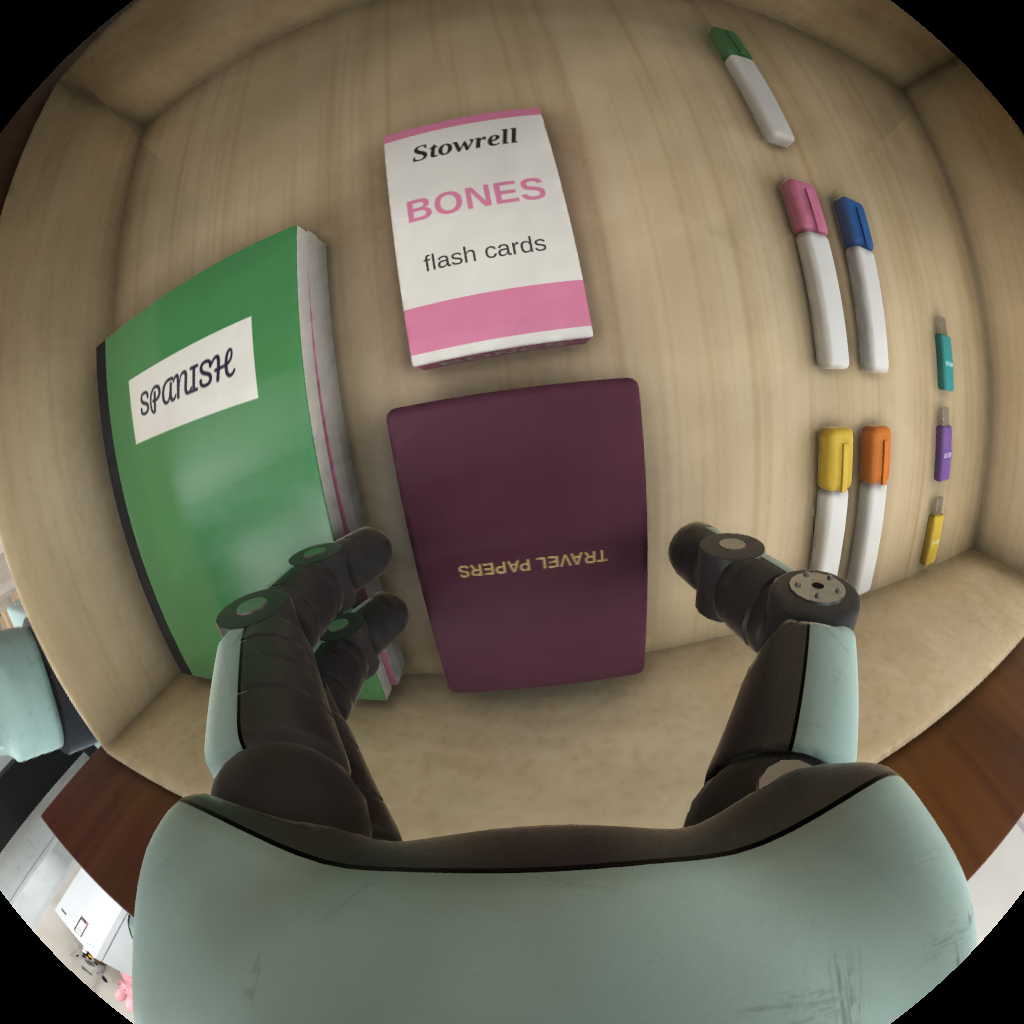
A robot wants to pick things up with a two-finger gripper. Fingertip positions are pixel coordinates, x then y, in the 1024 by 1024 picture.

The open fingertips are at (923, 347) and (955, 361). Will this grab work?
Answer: Yes

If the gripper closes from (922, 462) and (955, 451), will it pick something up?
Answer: Yes

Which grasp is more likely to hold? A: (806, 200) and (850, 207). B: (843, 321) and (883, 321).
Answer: B

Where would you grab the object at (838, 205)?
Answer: [[832, 272], [885, 298]]

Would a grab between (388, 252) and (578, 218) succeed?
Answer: Yes

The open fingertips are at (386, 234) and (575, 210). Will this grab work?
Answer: Yes

